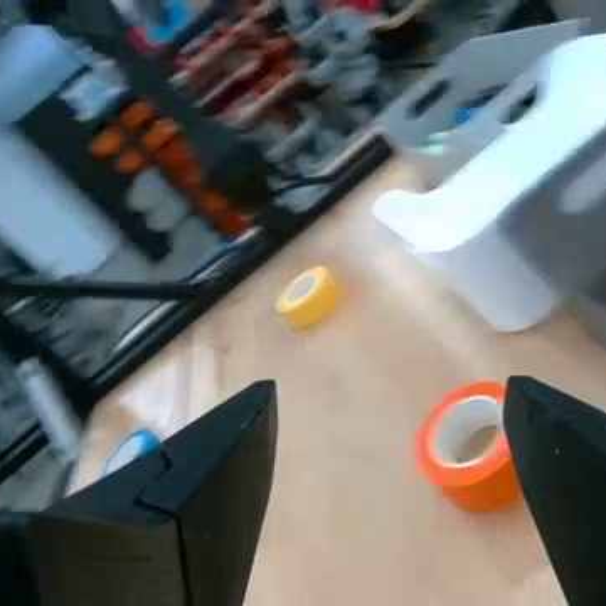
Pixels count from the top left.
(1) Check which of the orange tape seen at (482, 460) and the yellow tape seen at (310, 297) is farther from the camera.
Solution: The yellow tape
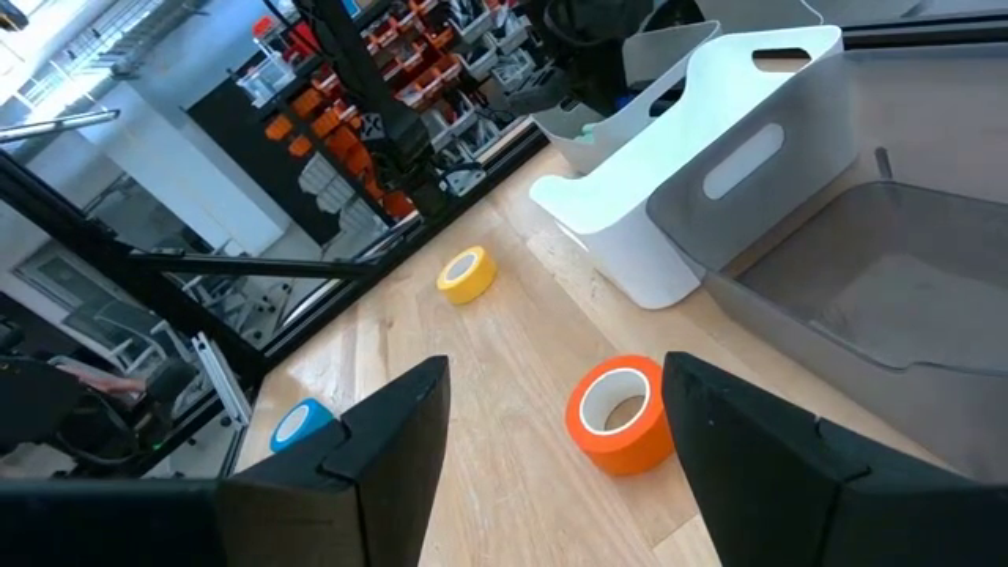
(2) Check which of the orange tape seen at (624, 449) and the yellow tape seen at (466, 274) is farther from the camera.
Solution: The yellow tape
